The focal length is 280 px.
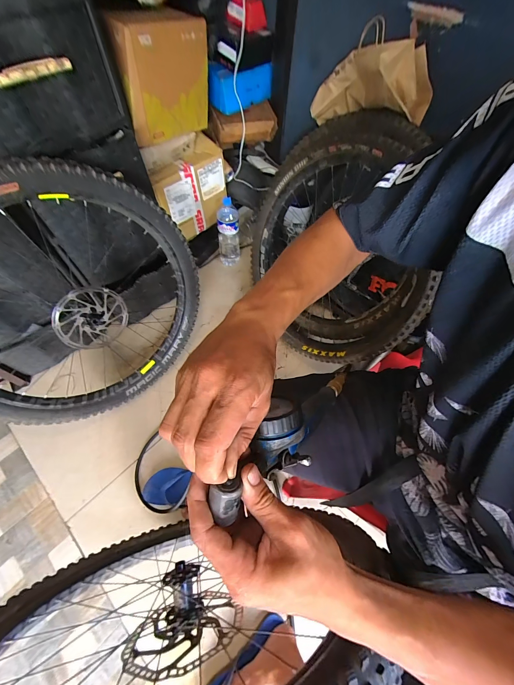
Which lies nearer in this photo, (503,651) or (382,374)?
(503,651)

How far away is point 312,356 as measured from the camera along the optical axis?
997mm

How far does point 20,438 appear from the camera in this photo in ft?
2.990

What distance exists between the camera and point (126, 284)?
3.284 ft

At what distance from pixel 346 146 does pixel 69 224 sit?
770mm

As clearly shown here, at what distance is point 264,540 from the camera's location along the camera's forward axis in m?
0.217

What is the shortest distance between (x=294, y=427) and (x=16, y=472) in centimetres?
103.9

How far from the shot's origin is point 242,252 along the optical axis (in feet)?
4.410

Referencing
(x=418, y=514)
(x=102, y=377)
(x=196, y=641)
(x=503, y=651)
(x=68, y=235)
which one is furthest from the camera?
(x=102, y=377)

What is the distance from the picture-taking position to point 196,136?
94.2 cm

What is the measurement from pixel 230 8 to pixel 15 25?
74.4 cm

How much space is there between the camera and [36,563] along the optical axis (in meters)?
0.766

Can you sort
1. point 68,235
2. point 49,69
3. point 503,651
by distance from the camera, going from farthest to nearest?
point 68,235, point 49,69, point 503,651

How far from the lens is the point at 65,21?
52.0cm

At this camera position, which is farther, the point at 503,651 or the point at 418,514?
the point at 418,514

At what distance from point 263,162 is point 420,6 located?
0.608 metres

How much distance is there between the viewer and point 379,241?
0.304 m

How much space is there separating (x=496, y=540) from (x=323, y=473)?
228mm

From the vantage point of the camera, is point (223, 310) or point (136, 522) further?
point (223, 310)

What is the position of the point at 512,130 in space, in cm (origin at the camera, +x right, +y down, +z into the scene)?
(16.6, -13.8, 18.4)

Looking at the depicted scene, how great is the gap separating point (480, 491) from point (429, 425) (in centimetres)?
7.7

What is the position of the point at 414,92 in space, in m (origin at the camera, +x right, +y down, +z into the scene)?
(0.402, -0.641, 0.723)

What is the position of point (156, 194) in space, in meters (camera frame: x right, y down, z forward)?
(-0.326, -0.478, 0.913)
